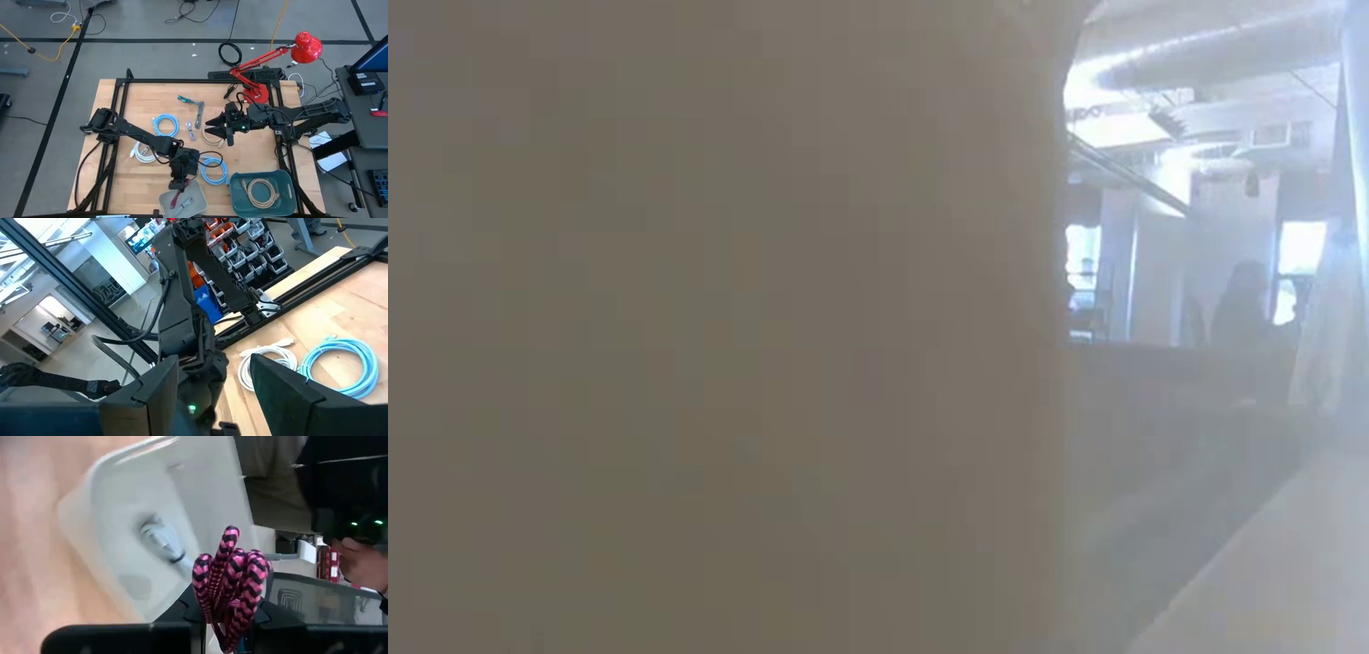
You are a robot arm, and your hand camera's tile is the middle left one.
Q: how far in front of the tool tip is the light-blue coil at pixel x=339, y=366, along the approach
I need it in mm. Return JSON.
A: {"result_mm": 254}
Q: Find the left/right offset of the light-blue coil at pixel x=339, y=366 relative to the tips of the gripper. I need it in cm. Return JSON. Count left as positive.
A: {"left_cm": -29.0}
